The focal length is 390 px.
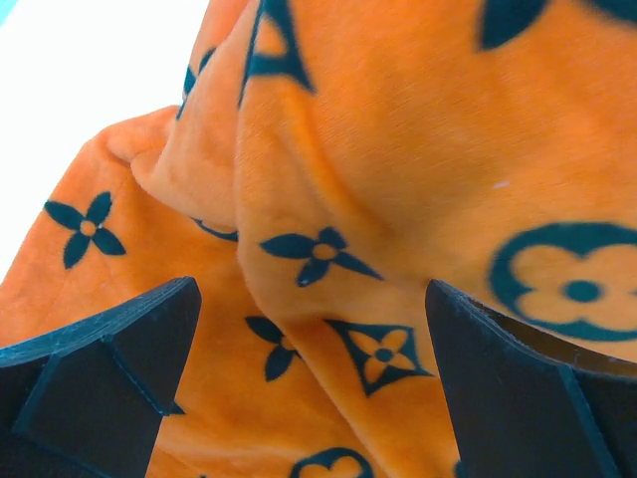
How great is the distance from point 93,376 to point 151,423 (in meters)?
0.037

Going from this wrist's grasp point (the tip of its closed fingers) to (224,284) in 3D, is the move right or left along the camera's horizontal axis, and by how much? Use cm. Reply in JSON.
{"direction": "left", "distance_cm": 5.7}

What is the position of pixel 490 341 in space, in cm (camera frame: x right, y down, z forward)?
(4.0, 2.3, 9.2)

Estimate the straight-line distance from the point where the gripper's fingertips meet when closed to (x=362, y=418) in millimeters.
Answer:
113

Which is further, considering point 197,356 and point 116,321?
point 197,356

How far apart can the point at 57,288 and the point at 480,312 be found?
25.2 centimetres

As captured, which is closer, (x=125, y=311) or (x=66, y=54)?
(x=125, y=311)

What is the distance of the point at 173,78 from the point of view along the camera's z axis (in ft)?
0.822

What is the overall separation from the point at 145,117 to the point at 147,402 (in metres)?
0.193

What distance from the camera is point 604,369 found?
0.068 metres

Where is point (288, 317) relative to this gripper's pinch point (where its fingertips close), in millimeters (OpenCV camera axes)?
(-14, 23, 55)

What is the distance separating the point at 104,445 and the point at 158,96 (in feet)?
0.729

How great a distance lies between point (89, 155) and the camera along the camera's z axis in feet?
0.812

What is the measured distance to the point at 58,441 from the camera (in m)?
0.074

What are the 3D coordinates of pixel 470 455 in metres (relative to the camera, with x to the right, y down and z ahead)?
(0.040, 0.058, 0.105)

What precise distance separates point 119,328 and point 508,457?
0.310 feet

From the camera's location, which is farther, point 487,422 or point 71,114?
point 71,114

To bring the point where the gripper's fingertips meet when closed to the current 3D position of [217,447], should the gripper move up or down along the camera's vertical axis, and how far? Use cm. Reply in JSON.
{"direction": "down", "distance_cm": 11.2}

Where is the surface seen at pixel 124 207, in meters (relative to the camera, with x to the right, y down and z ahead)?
(-0.125, -0.022, 0.244)

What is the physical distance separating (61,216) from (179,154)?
0.122 meters

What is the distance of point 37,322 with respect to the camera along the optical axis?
0.244 meters

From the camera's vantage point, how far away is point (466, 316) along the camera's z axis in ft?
0.355

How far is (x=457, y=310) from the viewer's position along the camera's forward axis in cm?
11.6

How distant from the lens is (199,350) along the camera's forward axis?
246 millimetres

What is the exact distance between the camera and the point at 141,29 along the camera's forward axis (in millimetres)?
251
